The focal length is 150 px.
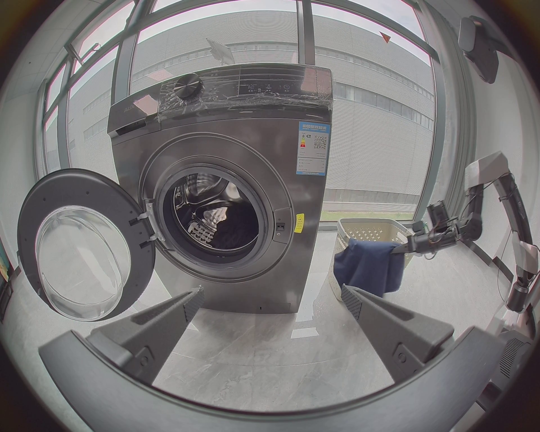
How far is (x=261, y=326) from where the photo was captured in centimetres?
52.5

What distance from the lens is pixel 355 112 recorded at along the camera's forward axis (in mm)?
873

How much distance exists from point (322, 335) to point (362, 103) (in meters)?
1.492

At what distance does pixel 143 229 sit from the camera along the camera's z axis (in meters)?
0.331

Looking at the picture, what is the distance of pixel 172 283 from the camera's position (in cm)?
49.7

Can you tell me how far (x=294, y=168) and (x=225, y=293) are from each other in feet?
1.639

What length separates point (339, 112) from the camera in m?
0.882

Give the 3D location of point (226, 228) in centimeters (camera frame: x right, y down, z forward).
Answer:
(-18.6, 5.7, 61.5)

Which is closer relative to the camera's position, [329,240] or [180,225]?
[180,225]

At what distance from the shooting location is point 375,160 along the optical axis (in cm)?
101.6

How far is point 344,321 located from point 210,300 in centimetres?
59.9

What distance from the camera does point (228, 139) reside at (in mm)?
275

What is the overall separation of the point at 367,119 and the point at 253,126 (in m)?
1.173

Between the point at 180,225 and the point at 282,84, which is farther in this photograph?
the point at 180,225

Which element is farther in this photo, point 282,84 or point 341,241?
point 341,241

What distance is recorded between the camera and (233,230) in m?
0.620

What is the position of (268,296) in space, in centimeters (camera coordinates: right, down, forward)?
(-0.4, 30.3, 50.2)

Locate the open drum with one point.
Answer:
(214,217)
